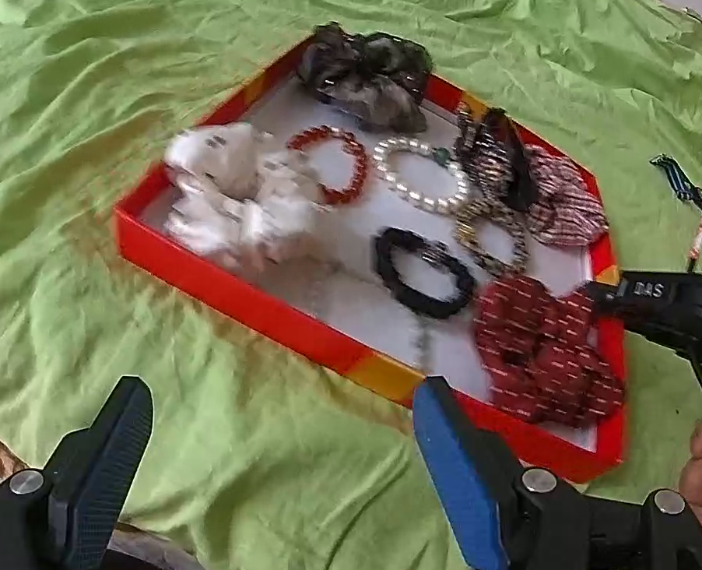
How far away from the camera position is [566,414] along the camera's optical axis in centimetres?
20.5

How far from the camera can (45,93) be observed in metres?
0.223

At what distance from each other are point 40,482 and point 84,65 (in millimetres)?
280

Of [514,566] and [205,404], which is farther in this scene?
[205,404]

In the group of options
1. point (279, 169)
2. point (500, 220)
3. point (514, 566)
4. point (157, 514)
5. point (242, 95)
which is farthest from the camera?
point (500, 220)

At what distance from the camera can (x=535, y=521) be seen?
0.221 feet

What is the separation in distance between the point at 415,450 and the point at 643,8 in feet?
2.304

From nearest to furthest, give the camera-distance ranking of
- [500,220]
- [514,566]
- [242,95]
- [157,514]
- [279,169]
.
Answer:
[514,566] → [157,514] → [279,169] → [242,95] → [500,220]

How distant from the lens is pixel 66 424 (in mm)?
154

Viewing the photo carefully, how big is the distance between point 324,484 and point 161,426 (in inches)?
2.54

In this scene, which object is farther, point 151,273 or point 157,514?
point 151,273

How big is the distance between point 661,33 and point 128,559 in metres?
0.812

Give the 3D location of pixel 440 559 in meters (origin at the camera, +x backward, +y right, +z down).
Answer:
(-0.168, 0.039, 0.110)

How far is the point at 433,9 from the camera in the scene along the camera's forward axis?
1.725ft

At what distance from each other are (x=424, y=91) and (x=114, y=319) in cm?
29.6

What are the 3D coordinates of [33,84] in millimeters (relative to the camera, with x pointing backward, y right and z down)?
(-219, -186, -119)

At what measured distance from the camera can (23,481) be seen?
0.063 meters

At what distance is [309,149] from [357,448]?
0.178 meters

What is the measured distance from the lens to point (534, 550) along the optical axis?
60 mm

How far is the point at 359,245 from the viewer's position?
0.246 m

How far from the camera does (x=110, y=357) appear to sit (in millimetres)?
168

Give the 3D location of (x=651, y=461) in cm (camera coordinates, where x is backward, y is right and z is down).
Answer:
(-23.6, 18.7, 10.8)

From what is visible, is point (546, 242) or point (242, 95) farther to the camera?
point (546, 242)
